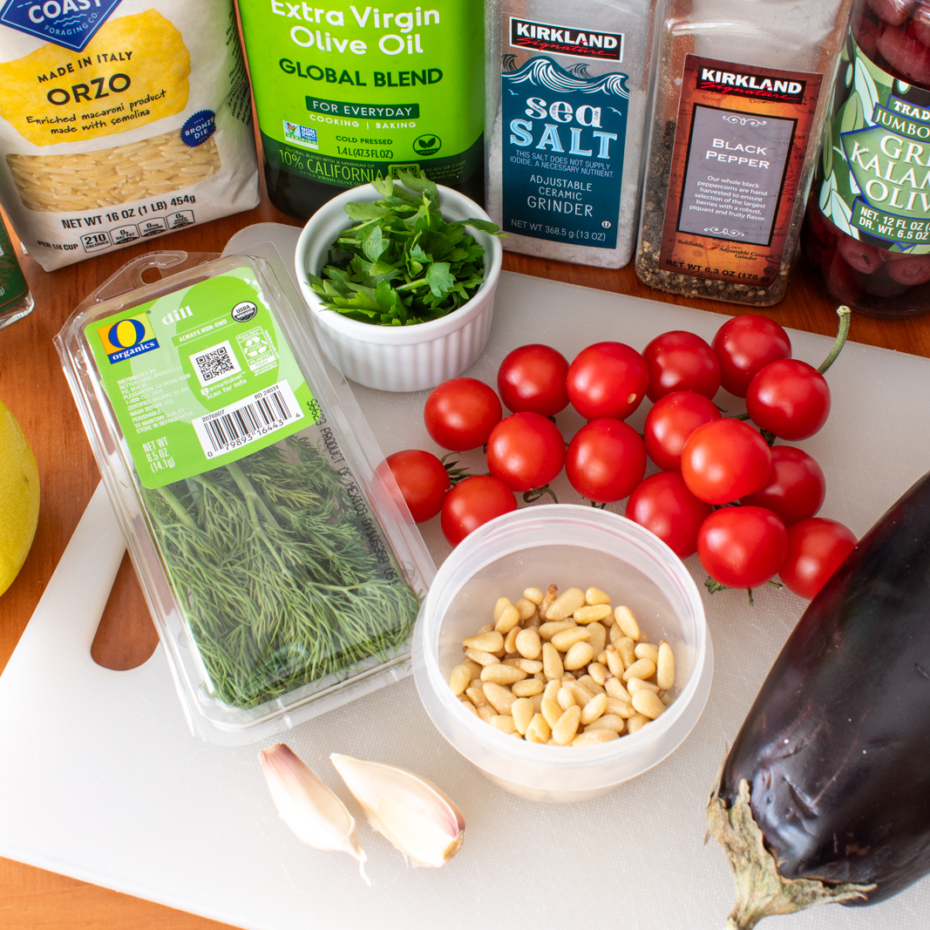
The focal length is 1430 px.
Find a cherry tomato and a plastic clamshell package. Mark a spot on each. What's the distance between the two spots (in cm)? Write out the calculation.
Cherry tomato: pixel (743, 546), depth ≈ 41.5 cm
Plastic clamshell package: pixel (281, 448), depth ≈ 44.0 cm
Offset across the image ≈ 14.1 cm
Depth offset = 44.0 - 41.5 = 2.5 cm
Straight-line distance = √(offset across the image² + depth offset²) = √(14.1² + 2.5²) = 14.3 cm
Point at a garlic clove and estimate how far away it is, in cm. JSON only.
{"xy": [310, 804], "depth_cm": 39.5}
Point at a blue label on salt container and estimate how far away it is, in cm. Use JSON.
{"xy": [564, 152], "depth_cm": 47.8}
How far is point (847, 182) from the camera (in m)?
0.455
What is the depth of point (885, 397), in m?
0.483
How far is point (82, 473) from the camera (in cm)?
46.7
